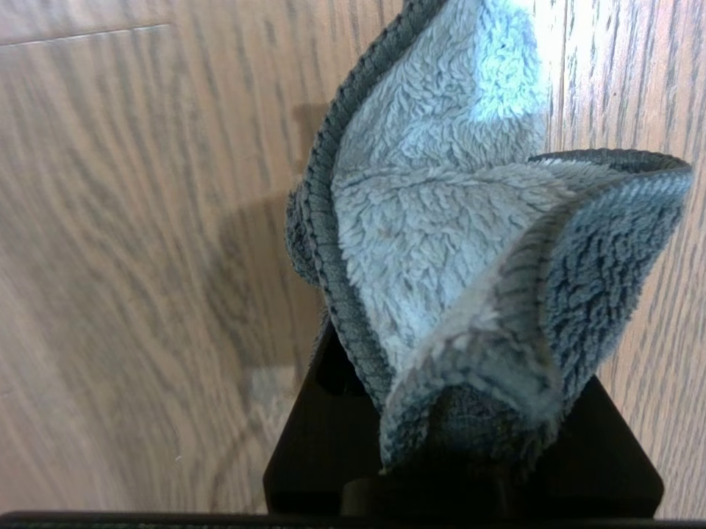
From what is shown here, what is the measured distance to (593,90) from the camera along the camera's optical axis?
15.7cm

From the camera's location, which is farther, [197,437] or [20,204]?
[197,437]

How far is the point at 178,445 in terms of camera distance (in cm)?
24.7

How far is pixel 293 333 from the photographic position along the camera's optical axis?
0.692ft

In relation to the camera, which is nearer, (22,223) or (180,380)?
(22,223)

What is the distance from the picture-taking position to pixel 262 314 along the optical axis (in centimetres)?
20.8

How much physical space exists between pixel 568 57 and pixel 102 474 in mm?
290

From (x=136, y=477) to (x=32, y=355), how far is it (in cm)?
8.4

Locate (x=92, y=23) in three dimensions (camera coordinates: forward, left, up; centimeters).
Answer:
(16.2, 8.4, 7.8)

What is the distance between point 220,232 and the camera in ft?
0.628

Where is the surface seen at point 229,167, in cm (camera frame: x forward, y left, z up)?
(18.0, 4.5, 3.6)

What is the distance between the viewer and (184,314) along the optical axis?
0.210m

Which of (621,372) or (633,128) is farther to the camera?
(621,372)

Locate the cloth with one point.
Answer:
(454, 242)

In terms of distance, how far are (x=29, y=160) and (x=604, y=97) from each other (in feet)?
0.680

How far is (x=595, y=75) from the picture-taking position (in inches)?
6.10

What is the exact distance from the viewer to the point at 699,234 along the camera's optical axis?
17.7 cm

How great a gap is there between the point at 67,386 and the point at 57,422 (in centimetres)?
2.6
